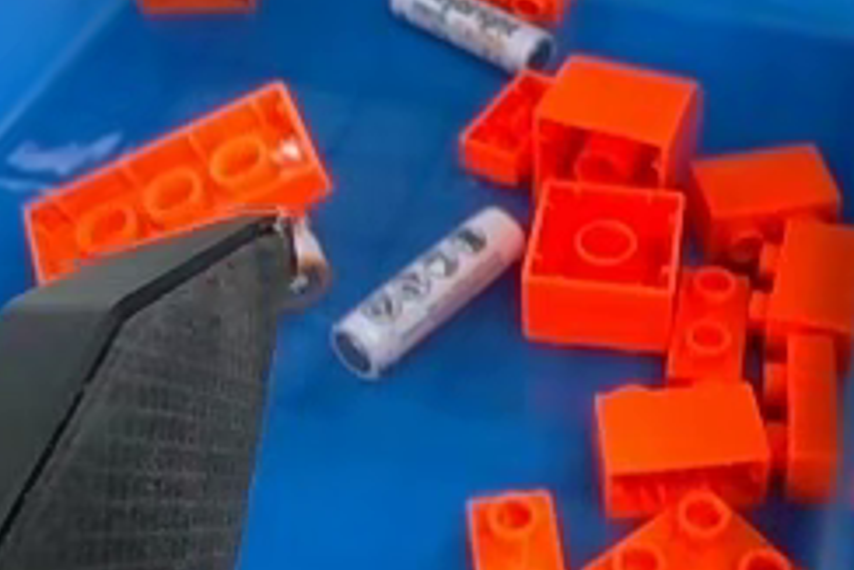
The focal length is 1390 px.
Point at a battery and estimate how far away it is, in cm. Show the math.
Pixel: (418, 302)
Opposite edges: (343, 362), (513, 221)
Size in pixels = sqrt((513 - 343)**2 + (362 - 221)**2) = 221 px
Physical size ~ 4.5 cm
Depth = focal length * physical size / size in pixels = 1390 * 4.5 / 221 = 28.3 cm
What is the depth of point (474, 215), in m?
0.302
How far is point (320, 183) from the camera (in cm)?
28.7
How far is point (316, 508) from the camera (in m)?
0.244
